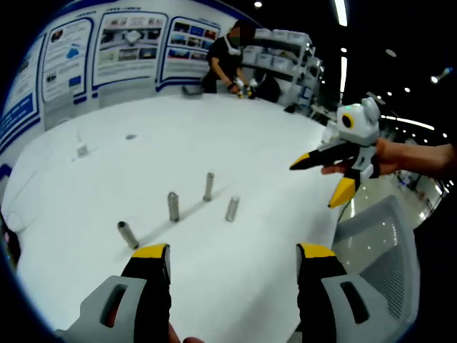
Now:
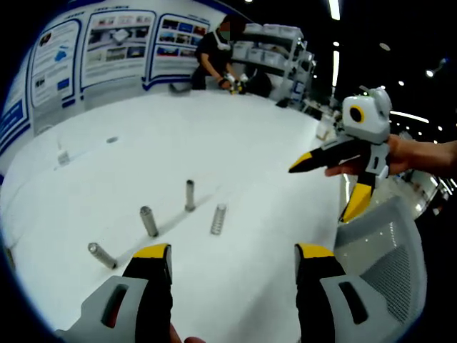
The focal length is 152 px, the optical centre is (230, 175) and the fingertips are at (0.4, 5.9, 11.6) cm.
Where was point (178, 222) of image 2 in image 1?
[196, 211]
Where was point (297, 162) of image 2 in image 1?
[297, 161]
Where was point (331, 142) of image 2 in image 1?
[327, 145]
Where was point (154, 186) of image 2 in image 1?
[174, 179]
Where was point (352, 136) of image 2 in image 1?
[345, 140]
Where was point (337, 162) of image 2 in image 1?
[332, 162]
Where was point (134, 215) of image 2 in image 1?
[156, 202]
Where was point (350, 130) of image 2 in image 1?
[342, 135]
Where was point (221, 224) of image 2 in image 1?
[234, 214]
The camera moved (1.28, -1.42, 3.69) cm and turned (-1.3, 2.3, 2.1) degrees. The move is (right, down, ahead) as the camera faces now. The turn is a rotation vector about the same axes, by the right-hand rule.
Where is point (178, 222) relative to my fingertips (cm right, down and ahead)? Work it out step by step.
Match in image 1: (196, 211)
Lens distortion: too large to triangulate
Depth ~ 21.0 cm
Right of the camera ~ -7.8 cm
Down from the camera ~ 7.1 cm
From the fingertips = (right, down, depth) - fingertips = (-7.8, 7.1, 21.0) - (0.4, 5.9, 11.6) = (-8.2, 1.2, 9.4) cm
Between the fingers? no
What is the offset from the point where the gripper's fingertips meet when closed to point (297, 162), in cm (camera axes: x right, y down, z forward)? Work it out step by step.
Match in image 1: (297, 161)
Lens distortion: small
Corrected for the turn = (297, 161) rotated by (1.3, -2.3, -2.1) degrees = (289, 155)
Shift in x = 289 - 297 = -8 px, too small to triangulate
Depth ~ 23.0 cm
Right of the camera ~ 10.8 cm
Down from the camera ~ -2.0 cm
From the fingertips = (right, down, depth) - fingertips = (10.8, -2.0, 23.0) - (0.4, 5.9, 11.6) = (10.4, -7.9, 11.4) cm
Between the fingers? no
